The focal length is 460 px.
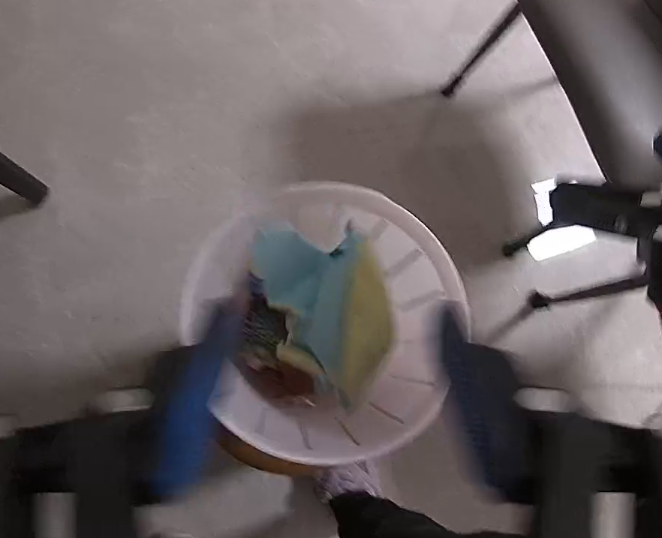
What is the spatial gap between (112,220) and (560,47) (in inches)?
36.07

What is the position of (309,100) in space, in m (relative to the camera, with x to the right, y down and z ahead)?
(-0.050, -0.386, 1.011)

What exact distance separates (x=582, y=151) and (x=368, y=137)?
62.2 centimetres

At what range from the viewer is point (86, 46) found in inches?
37.42

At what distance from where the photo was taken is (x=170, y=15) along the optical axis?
3.287 ft

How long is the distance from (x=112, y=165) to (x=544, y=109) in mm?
1110

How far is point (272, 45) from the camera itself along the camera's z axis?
102.5 centimetres

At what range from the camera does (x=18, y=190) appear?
2.483 ft

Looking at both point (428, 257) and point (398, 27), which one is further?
point (398, 27)

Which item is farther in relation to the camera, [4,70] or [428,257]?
[4,70]

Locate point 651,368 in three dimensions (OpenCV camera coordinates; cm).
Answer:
(87.5, 30.9, 103.2)

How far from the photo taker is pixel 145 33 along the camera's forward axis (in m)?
0.98

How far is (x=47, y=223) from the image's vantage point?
863mm

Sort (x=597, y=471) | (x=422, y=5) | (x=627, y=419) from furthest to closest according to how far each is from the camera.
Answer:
(x=422, y=5) → (x=627, y=419) → (x=597, y=471)

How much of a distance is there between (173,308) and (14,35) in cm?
89.1

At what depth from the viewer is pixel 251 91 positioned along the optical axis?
992mm

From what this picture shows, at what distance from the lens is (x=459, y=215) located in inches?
39.86

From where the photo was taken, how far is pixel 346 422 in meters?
0.48

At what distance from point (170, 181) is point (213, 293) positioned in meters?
0.58

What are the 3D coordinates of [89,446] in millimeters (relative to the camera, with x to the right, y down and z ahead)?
(-44, 34, 73)

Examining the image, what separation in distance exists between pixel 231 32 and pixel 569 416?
3.788ft

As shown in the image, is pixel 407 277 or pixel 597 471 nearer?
pixel 597 471

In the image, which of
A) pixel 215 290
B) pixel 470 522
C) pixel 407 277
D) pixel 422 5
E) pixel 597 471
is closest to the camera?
pixel 597 471
